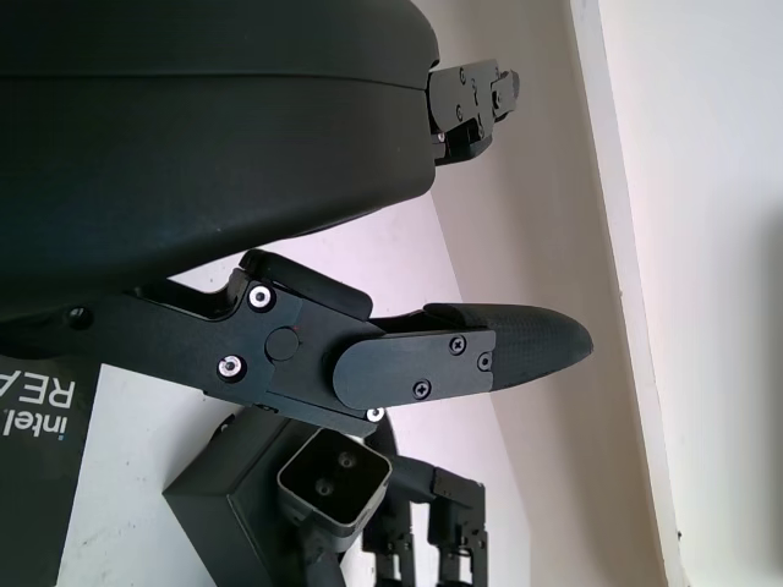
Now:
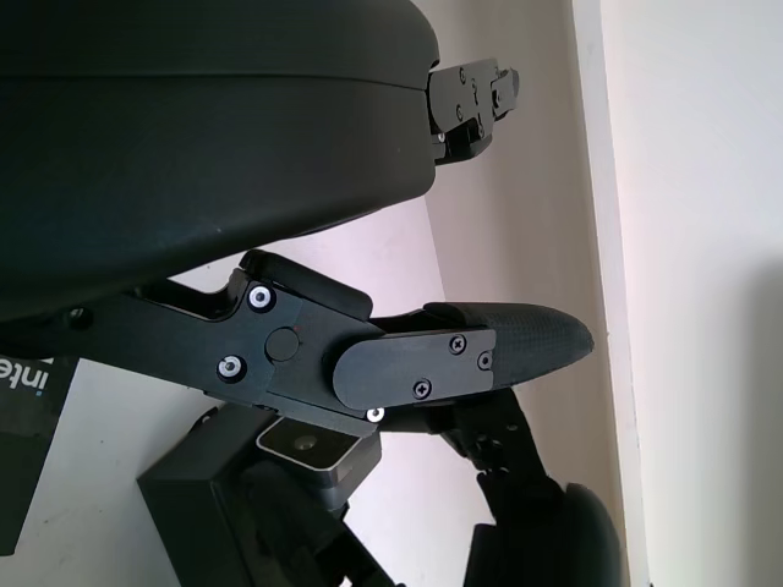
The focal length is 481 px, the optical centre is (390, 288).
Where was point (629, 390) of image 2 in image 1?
[643, 353]
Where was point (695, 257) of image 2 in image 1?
[704, 217]
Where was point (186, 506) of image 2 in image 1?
[211, 515]
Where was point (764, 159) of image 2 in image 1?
[772, 111]
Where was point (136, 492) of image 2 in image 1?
[164, 505]
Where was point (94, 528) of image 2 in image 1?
[129, 542]
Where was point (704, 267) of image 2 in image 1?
[713, 226]
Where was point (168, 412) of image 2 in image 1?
[187, 426]
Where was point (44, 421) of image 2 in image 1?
[69, 462]
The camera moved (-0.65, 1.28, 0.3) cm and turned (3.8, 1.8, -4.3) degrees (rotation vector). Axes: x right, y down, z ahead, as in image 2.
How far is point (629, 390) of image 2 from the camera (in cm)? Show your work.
Same point in image 1: (643, 353)
Lens distortion: small
With the camera's turn undone = (643, 353) rotated by (-3.8, -1.8, 4.3) degrees = (620, 403)
Parallax in y = 403 - 390 = 13 px
Pixels from centre = 403 - 288 = 115 px
Depth = (focal length · move down - pixels from centre · move ahead) / parallax = (481 · 1.28 - 115 · 0.3) / 13 = (615.68 - 34.5) / 13 = 581.18 / 13 = 44.7 cm
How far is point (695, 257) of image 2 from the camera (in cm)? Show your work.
Same point in image 1: (704, 217)
Lens distortion: small
With the camera's turn undone = (704, 217) rotated by (-3.8, -1.8, 4.3) degrees = (684, 273)
Parallax in y = 273 - 257 = 16 px
Pixels from centre = 273 - 288 = -15 px
Depth = (focal length · move down - pixels from centre · move ahead) / parallax = (481 · 1.28 - (-15) · 0.3) / 16 = (615.68 - (-4.5)) / 16 = 620.18 / 16 = 38.8 cm
